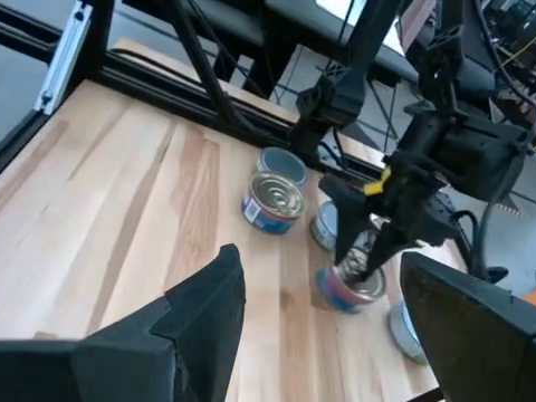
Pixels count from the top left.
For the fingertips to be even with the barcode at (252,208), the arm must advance 0.35 meters.
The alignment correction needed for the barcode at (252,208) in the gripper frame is 0.07 meters left and 0.12 meters down.
